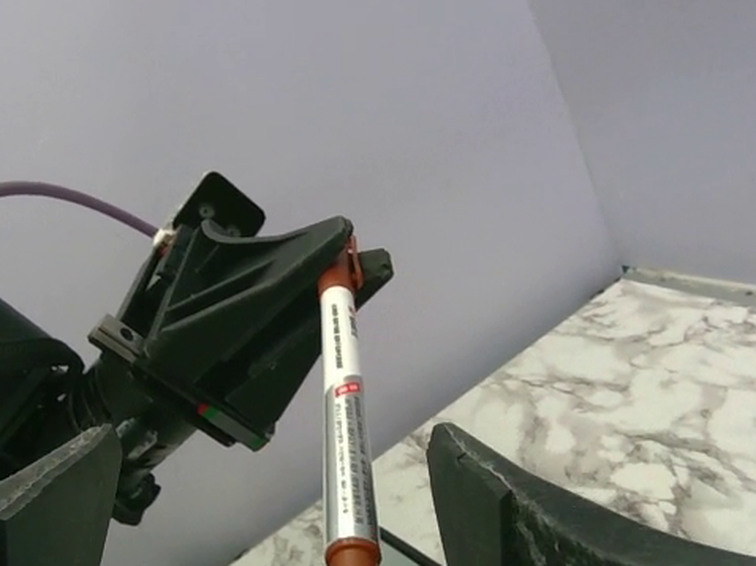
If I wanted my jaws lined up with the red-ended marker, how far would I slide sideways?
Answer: 1.6 cm right
